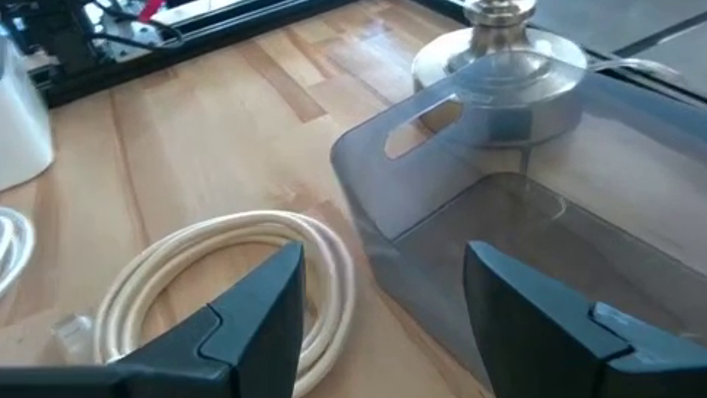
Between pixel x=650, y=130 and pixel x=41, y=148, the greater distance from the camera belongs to pixel x=41, y=148.
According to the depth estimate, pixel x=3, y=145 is 14.3 in from the camera.
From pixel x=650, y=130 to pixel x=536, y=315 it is 12.1 in.
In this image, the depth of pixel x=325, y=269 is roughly 10.7 in.
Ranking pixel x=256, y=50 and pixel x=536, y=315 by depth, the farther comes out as pixel x=256, y=50.
